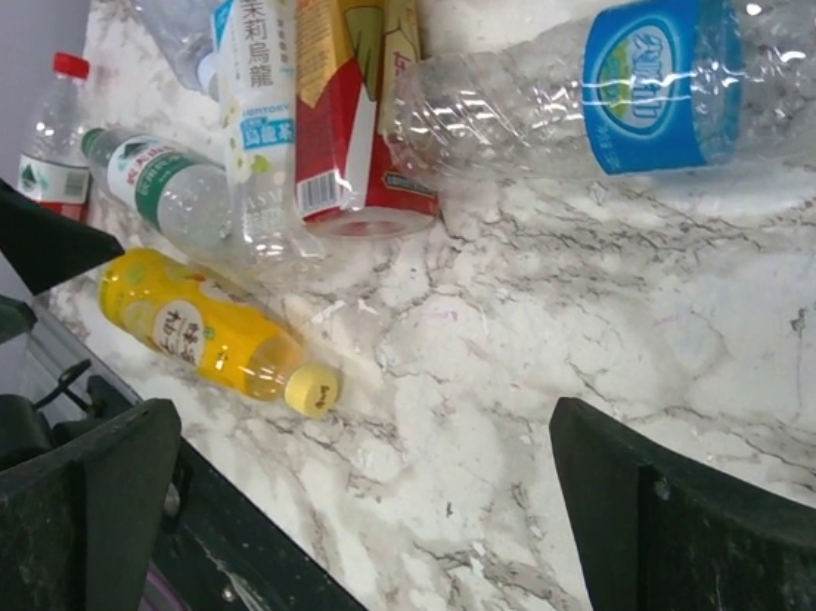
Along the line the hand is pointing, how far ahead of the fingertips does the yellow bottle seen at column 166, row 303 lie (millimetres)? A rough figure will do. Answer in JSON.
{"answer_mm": 216}
